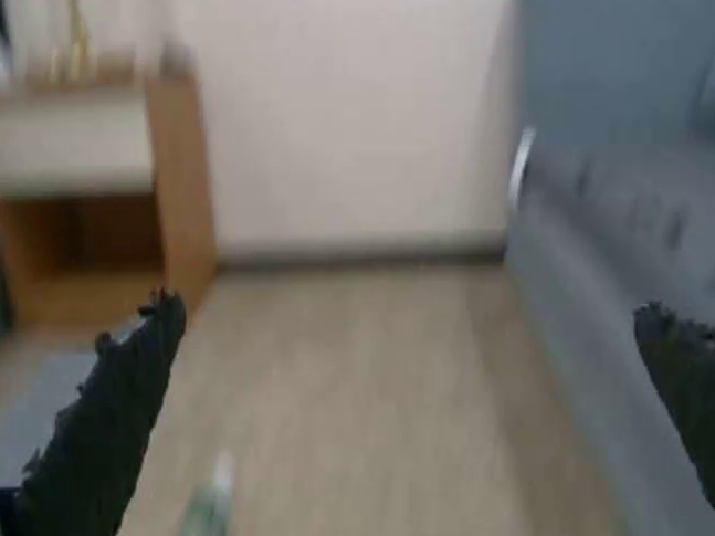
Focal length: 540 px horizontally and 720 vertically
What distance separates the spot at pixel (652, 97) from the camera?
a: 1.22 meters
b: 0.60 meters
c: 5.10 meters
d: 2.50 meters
a

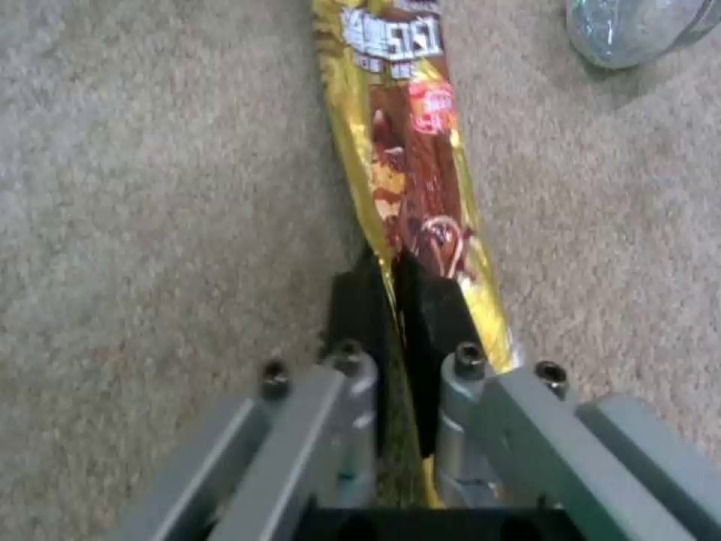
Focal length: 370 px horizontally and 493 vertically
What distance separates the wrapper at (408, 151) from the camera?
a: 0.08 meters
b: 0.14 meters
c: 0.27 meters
b

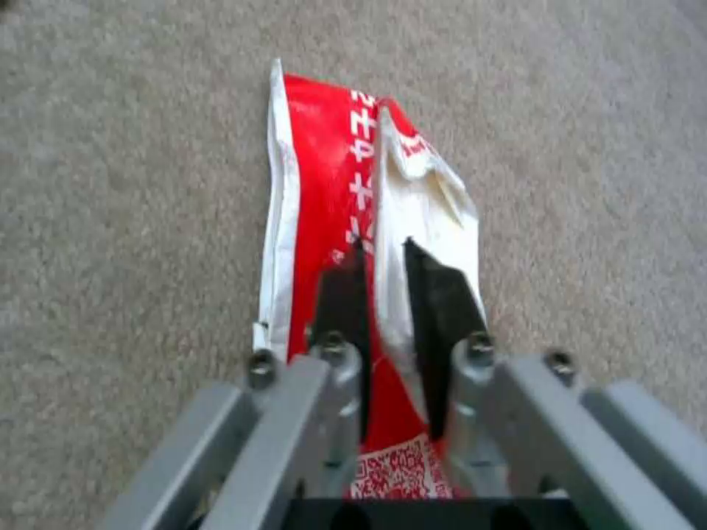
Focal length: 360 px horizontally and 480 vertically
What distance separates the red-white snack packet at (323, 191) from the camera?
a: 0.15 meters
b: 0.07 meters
a

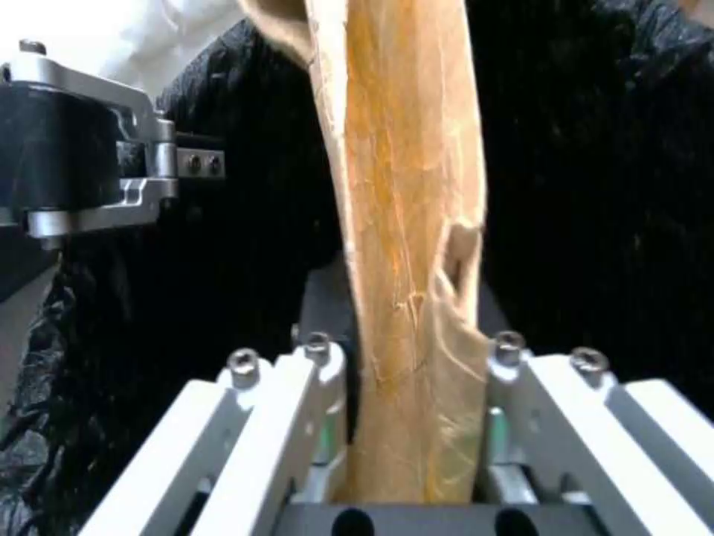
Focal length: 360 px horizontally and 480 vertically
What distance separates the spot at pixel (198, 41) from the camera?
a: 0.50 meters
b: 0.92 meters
a

